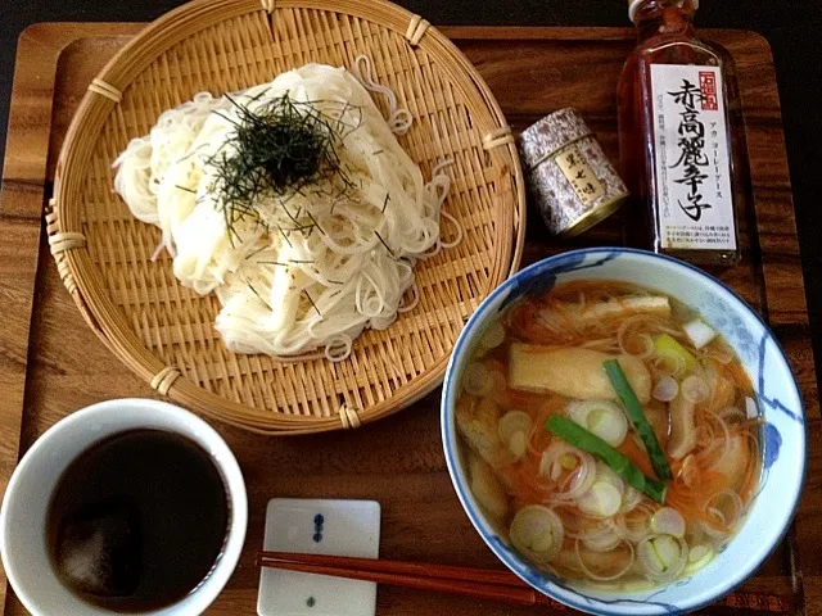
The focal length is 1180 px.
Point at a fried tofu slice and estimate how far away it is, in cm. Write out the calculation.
Location: (573, 372)
Edge pixels: (509, 365), (650, 381)
Span in pixels = √((650 - 509)² + (381 - 365)²) = 142 px
Physical span ≈ 5.7 cm
Distance = focal length × physical span / span in pixels = 1180 × 5.7 / 142 = 47.4 cm
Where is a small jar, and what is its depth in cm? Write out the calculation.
Location: (569, 173)
Edge pixels: (545, 117), (591, 226)
Span in pixels = √((591 - 545)² + (226 - 117)²) = 118 px
Physical span ≈ 5.3 cm
Distance = focal length × physical span / span in pixels = 1180 × 5.3 / 118 = 53.0 cm
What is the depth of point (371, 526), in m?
0.509
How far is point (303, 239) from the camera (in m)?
0.532
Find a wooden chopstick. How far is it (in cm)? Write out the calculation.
Location: (420, 583)
Edge pixels: (258, 560), (561, 606)
Span in pixels = √((561 - 258)² + (606 - 560)²) = 306 px
Physical span ≈ 12.8 cm
Distance = focal length × physical span / span in pixels = 1180 × 12.8 / 306 = 49.4 cm
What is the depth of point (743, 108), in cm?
57.7
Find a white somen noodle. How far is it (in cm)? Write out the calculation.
Location: (292, 231)
Edge pixels: (117, 164), (448, 247)
Span in pixels = √((448 - 117)² + (247 - 164)²) = 341 px
Physical span ≈ 15.5 cm
Distance = focal length × physical span / span in pixels = 1180 × 15.5 / 341 = 53.6 cm
